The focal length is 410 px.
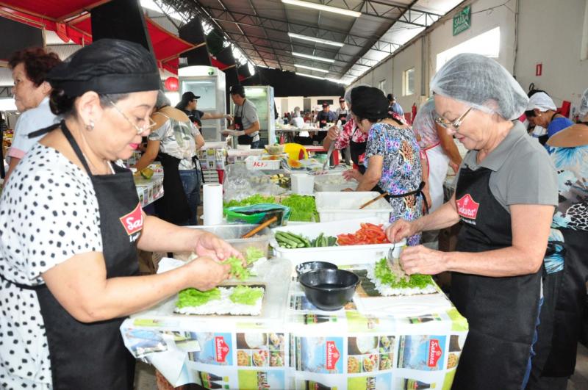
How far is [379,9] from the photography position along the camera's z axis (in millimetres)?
12352

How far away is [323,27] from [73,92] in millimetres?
15046

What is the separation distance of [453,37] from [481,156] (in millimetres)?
11218

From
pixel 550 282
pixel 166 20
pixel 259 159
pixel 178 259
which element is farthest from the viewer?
pixel 166 20

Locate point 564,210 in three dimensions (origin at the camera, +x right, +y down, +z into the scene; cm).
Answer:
(181, 10, 274)

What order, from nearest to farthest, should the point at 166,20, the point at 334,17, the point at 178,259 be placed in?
the point at 178,259 → the point at 334,17 → the point at 166,20

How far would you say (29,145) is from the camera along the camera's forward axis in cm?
267

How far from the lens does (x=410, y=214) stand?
331 centimetres

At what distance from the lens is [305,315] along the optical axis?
1518 millimetres

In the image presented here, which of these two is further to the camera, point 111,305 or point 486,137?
point 486,137

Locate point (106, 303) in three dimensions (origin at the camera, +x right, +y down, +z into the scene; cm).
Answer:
(-55, 32, 119)

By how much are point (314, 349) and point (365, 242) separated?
0.78 m

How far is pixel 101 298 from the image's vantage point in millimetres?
1181

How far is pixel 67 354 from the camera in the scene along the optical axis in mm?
1341

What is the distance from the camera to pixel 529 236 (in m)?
1.54

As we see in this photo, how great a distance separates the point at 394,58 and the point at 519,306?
18074 millimetres

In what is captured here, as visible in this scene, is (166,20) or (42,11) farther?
(166,20)

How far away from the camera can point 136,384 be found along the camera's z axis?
2941 millimetres

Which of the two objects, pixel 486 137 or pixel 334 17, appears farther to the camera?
pixel 334 17

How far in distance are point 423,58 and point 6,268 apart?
14621 millimetres

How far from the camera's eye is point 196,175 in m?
5.03

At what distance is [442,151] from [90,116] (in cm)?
405

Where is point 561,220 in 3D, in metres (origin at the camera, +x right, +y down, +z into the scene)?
(1.78, 0.17, 2.73)
